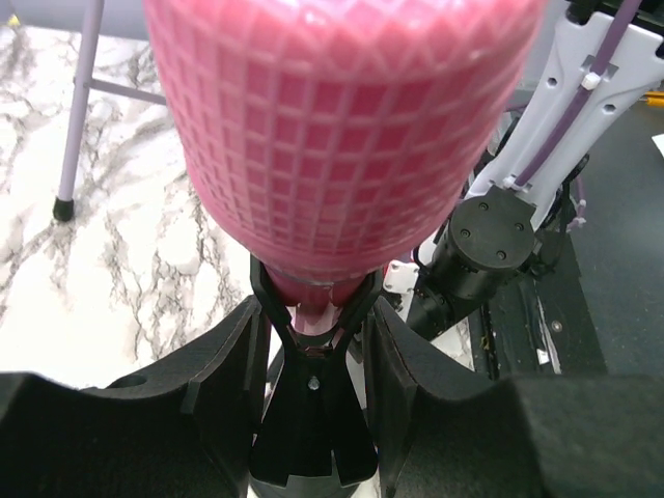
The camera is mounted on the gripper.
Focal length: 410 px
Query: In which direction and by how much should the end effector translate sideways to align with the pink grid-headed microphone in inches?
Result: right by 0.3 in
